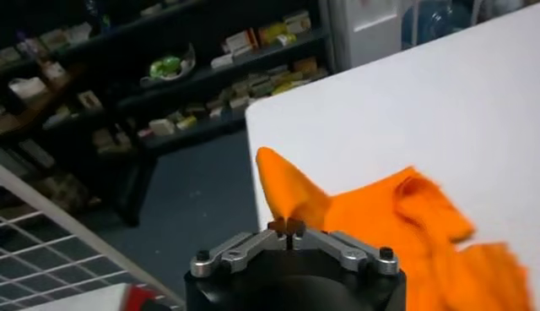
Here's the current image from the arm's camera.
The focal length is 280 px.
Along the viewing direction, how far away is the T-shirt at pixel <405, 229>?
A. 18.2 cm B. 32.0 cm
B. 32.0 cm

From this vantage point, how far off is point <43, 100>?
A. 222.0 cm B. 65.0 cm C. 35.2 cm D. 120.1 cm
D. 120.1 cm

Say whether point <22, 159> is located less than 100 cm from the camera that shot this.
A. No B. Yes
A. No

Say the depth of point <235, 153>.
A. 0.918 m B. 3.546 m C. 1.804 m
C. 1.804 m

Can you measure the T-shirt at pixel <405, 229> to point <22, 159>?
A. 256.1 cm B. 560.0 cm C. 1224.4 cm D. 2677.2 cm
A. 256.1 cm

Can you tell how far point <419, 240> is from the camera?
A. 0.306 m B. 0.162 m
A. 0.306 m

